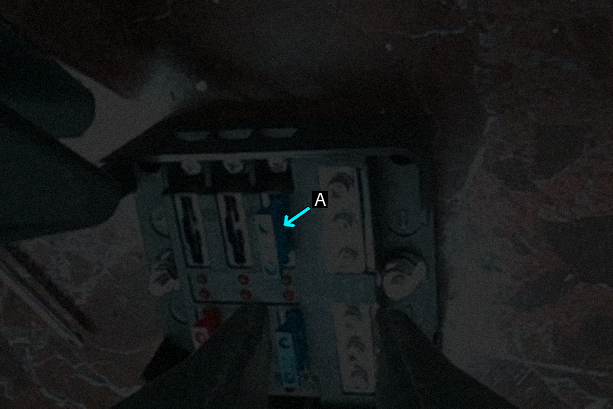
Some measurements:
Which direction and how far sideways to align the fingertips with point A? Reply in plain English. 0.5 centimeters left to line up with point A.
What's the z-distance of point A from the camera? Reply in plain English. Around 19.0 centimeters.
